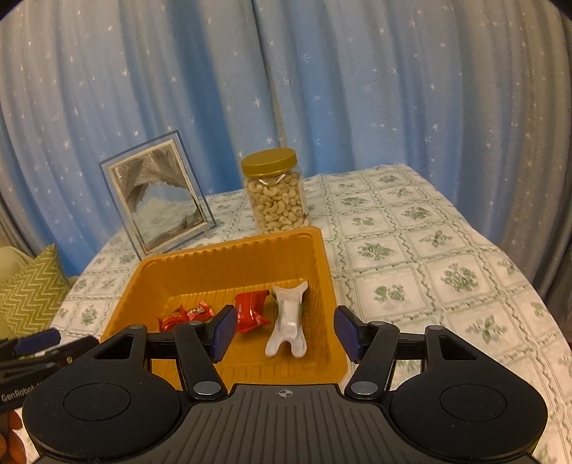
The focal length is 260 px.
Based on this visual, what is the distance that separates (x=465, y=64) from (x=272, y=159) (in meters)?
0.682

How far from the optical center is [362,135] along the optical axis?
657 mm

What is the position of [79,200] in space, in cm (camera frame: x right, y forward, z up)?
(-75.6, 75.7, 17.0)

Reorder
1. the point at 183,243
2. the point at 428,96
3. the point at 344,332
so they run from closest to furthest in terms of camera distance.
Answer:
the point at 344,332 → the point at 183,243 → the point at 428,96

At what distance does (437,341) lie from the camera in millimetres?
73

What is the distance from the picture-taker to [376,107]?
0.604 metres

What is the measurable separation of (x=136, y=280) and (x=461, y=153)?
0.929 meters

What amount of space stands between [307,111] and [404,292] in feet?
1.833

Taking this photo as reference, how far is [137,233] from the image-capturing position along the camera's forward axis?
454 mm

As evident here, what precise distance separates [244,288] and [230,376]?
5.51 inches

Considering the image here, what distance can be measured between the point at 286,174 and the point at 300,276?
0.169 meters

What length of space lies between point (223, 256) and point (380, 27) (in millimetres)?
642

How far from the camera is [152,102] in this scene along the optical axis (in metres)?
0.622

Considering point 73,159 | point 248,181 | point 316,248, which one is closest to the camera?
point 316,248

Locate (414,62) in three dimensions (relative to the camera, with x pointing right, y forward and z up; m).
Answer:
(0.365, 0.559, 0.524)

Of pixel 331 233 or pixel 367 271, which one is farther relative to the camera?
pixel 331 233

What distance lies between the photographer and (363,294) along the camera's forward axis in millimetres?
325

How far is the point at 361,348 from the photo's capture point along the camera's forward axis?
92 millimetres

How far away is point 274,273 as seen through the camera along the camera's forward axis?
1.205 feet

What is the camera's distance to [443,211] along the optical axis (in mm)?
424

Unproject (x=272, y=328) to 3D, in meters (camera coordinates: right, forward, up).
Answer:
(-0.015, 0.307, -0.097)

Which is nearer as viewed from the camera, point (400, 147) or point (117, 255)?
point (117, 255)

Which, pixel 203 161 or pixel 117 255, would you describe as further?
pixel 203 161
